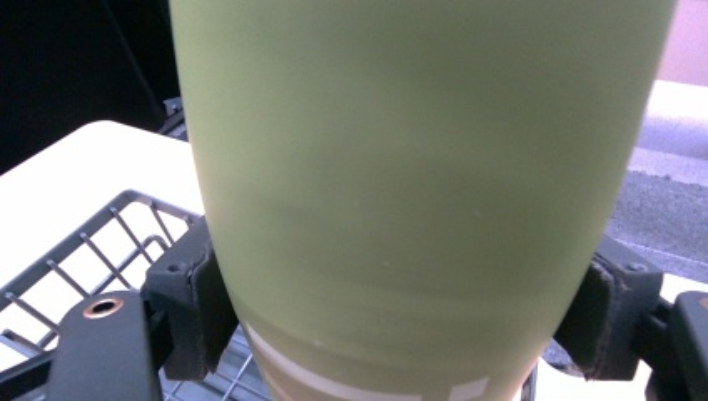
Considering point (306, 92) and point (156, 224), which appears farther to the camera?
point (156, 224)

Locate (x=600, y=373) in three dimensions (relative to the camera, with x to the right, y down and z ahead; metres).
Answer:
(0.050, 0.035, 0.072)

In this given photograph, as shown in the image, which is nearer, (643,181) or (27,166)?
(27,166)

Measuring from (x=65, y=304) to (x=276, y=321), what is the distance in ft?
1.004

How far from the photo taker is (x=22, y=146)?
919 millimetres

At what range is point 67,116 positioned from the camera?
1017 millimetres

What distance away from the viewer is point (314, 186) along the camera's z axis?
0.148ft

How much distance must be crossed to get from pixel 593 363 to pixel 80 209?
418mm

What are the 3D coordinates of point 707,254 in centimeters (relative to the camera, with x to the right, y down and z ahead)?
(104.2, 16.1, 106.4)

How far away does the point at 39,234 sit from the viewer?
328mm

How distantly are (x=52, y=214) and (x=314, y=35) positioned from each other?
0.420 m

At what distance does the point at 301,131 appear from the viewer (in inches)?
1.66

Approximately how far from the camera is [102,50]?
42.57 inches

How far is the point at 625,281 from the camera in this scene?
0.065 meters

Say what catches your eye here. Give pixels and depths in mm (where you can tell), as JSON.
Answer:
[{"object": "green bottle", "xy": [418, 192], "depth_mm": 43}, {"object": "wire basket", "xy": [75, 258]}]

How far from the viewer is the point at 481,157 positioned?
0.041m

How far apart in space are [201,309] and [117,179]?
38.0cm
